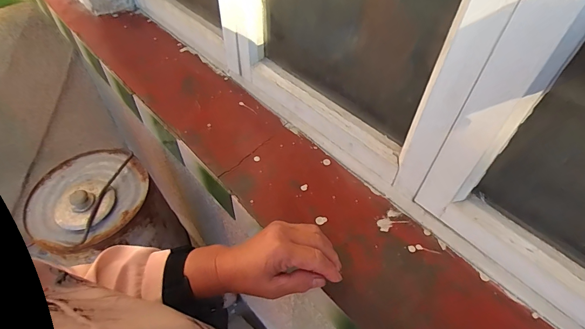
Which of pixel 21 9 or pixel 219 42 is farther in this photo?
pixel 21 9

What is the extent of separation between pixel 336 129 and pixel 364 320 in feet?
0.84

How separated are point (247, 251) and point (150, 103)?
1.272ft

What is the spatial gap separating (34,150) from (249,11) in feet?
3.57

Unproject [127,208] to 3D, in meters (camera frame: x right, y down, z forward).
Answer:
(-0.363, 0.098, 0.761)

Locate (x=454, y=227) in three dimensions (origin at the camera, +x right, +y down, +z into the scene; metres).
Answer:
(0.202, 0.078, 0.431)

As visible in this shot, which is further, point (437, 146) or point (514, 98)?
point (437, 146)

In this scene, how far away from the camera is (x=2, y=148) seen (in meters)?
1.17

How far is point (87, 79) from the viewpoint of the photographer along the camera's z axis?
120.7cm

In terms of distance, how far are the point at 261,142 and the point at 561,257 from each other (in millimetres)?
411

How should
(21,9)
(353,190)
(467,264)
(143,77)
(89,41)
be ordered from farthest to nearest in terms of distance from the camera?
(21,9) > (89,41) > (143,77) > (353,190) > (467,264)

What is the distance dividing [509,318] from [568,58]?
29.5cm

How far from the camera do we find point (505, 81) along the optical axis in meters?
0.30

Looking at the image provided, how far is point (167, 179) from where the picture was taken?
1166 millimetres

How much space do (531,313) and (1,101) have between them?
144.6 cm

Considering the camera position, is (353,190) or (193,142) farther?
(193,142)

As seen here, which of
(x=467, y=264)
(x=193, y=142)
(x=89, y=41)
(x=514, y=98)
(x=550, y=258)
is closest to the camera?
(x=514, y=98)

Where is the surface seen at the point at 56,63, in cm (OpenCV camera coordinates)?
(-76.9, -32.8, 112.8)

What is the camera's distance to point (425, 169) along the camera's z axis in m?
0.42

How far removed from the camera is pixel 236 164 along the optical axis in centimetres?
53.6

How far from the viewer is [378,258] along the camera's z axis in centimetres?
44.6

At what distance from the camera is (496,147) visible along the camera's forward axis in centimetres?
34.4

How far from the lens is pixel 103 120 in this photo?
1.30 meters
